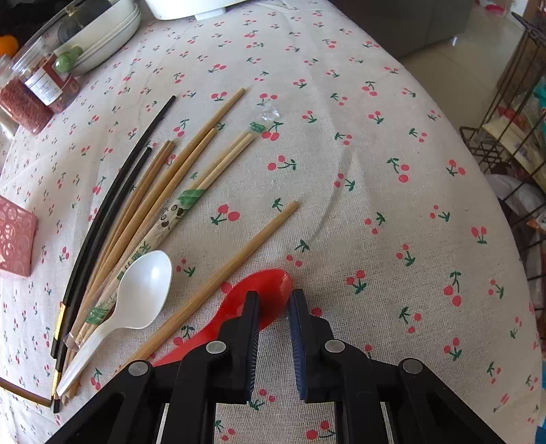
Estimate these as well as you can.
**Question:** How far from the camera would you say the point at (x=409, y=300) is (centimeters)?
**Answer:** 11.5cm

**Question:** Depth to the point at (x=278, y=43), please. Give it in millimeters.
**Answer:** 202mm

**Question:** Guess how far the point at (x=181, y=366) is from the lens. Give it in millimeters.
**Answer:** 64mm

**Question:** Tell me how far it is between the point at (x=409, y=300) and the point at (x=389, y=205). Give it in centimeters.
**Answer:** 5.4cm

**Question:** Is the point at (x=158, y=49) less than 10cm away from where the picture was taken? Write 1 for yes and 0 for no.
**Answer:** 0

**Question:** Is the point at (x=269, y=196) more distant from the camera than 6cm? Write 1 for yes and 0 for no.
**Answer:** 1

